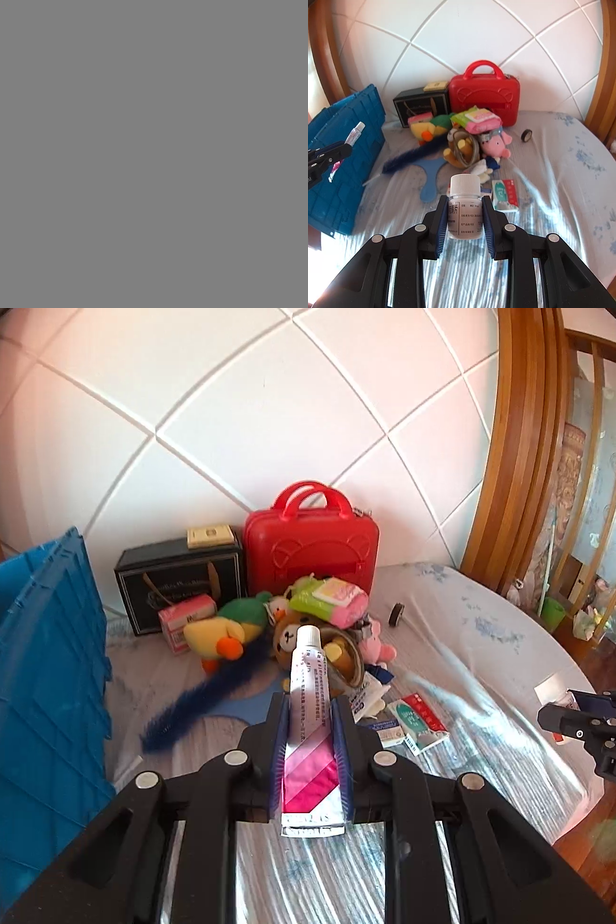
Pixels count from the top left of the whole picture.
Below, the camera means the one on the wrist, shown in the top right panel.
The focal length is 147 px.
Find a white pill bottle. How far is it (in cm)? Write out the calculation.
Pixel: (465, 208)
Opposite edges: (448, 206), (481, 206)
Span in pixels = 481 - 448 = 33 px
True span ~ 2.5 cm
Depth = focal length * true span / span in pixels = 147 * 2.5 / 33 = 11.1 cm
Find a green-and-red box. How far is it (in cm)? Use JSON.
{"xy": [504, 194], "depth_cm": 41.7}
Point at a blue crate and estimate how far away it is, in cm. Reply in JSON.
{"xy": [358, 162], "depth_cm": 40.7}
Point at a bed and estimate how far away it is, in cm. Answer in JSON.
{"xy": [574, 189], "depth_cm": 40.9}
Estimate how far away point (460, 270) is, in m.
0.300
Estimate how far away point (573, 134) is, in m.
0.607
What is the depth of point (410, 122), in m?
0.617
